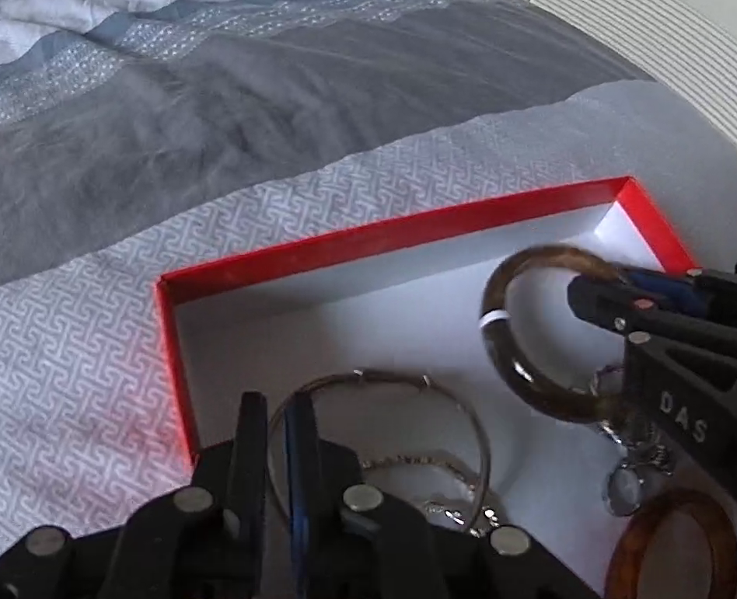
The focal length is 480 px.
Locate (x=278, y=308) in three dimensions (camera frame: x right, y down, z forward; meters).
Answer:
(-0.030, 0.003, 0.156)

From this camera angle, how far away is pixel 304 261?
14.4cm

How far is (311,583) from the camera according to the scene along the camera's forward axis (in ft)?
0.217

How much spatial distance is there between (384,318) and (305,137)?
0.344 feet

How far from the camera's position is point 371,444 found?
0.479 feet

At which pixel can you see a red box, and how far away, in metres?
[361, 234], 0.146 metres

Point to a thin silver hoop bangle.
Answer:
(438, 388)

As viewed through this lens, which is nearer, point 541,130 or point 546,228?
point 546,228

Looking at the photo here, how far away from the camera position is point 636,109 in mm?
306

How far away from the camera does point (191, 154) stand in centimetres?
20.5

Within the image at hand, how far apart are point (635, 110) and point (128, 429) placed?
1.243 feet

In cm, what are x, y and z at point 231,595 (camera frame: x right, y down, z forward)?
(-2.0, 4.9, 6.4)

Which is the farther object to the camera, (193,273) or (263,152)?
(263,152)

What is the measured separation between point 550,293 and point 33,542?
190 millimetres

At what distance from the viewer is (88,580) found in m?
0.055

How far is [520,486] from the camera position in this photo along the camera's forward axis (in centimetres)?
14.7

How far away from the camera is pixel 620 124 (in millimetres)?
284

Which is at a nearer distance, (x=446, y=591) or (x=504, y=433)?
(x=446, y=591)

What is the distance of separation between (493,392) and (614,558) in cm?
7.9

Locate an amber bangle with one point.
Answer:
[672,574]
